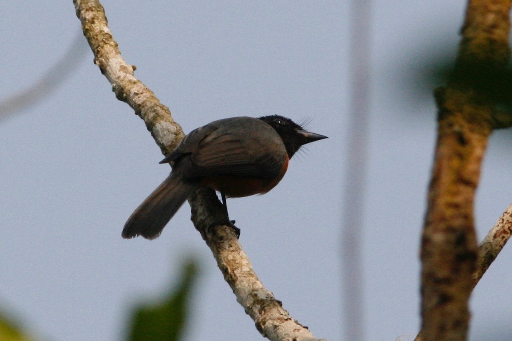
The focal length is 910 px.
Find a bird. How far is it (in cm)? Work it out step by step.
Location: (221, 166)
Endpoints: (121, 235), (298, 124)
Apparent size = √((298 − 121)² + (235 − 124)²) = 209 px
True size ≈ 14.5 cm
Distance = focal length × true size ÷ apparent size = 910 × 14.5 ÷ 209 = 63.1 cm
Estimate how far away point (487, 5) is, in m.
0.305
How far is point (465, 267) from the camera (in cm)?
29.1
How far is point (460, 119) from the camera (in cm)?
29.7
